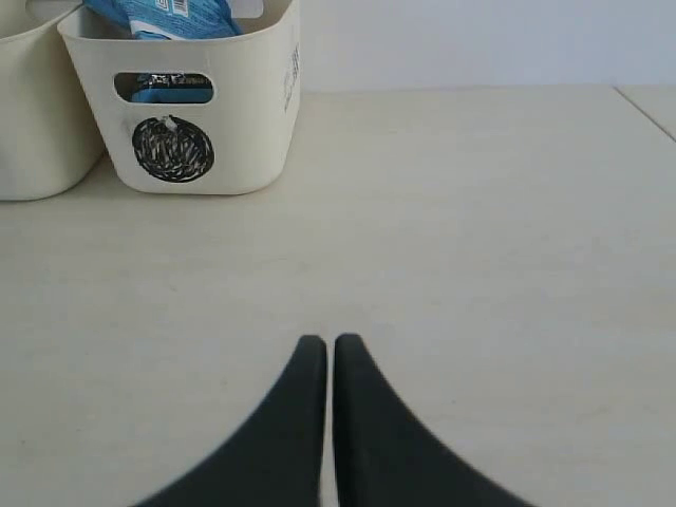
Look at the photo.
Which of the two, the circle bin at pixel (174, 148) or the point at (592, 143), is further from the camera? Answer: point at (592, 143)
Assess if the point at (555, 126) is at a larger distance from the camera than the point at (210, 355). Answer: Yes
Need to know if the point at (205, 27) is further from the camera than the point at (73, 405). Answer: Yes
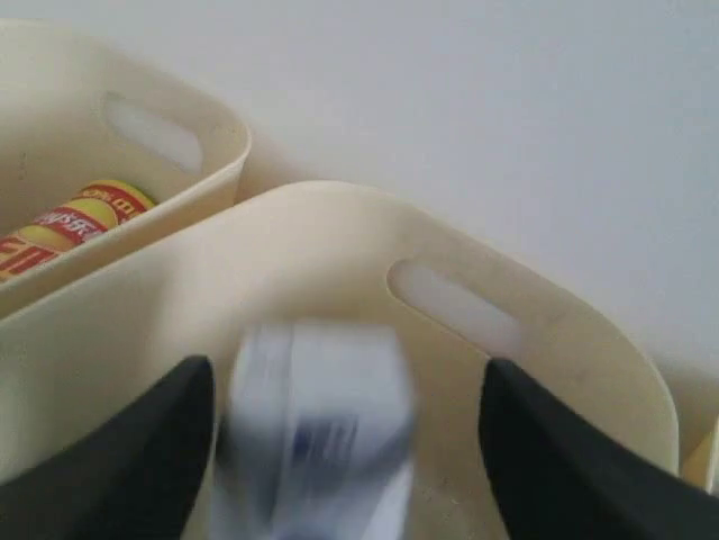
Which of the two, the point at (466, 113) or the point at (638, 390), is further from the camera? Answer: point at (466, 113)
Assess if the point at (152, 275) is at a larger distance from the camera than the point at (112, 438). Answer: Yes
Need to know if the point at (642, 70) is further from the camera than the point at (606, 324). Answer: No
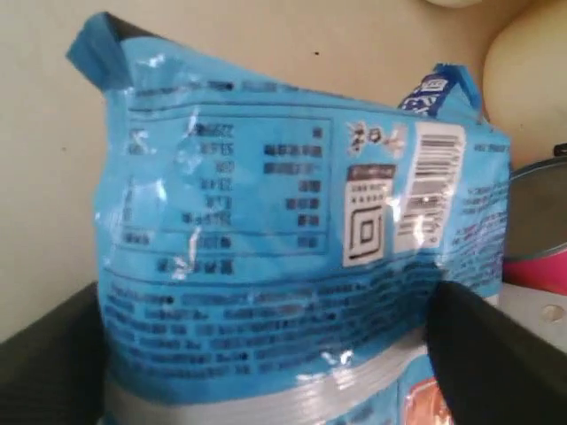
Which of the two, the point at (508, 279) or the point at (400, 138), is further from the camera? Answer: point at (508, 279)
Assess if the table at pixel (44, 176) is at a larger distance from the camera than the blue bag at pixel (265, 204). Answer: Yes
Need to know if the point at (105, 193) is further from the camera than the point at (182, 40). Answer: No
